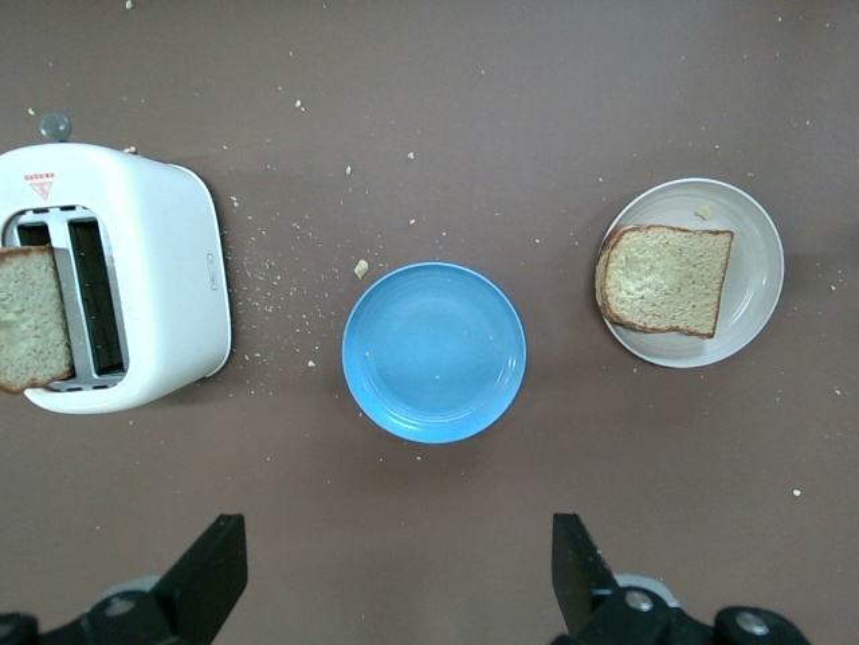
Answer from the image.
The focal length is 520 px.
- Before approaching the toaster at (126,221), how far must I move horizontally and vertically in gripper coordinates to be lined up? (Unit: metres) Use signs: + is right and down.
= -0.234, -0.125
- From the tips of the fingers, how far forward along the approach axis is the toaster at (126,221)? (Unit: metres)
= 0.257
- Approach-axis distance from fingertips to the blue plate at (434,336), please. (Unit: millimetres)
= 413
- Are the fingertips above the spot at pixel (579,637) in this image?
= yes
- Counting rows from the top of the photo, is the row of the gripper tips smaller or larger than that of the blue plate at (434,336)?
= larger
